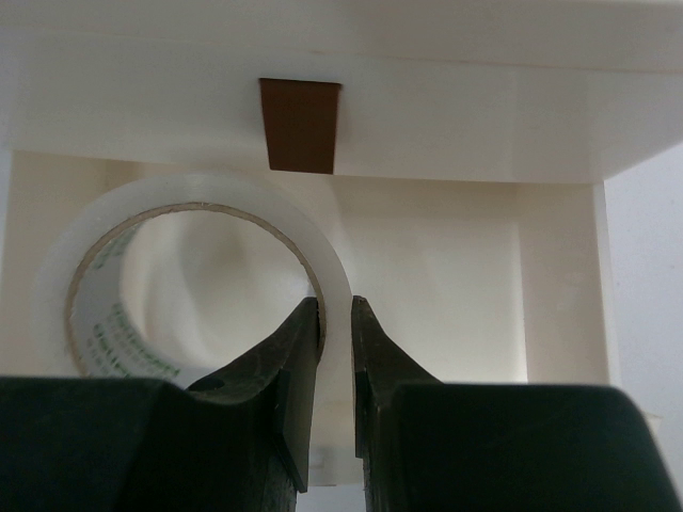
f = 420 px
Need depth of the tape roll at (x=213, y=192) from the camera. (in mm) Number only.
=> 120
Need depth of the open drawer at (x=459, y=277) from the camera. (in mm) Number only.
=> 231
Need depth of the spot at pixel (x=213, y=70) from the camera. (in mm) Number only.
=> 96
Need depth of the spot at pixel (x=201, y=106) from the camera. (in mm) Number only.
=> 111
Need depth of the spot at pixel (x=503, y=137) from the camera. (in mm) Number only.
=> 126
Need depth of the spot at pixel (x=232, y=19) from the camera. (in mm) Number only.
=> 79
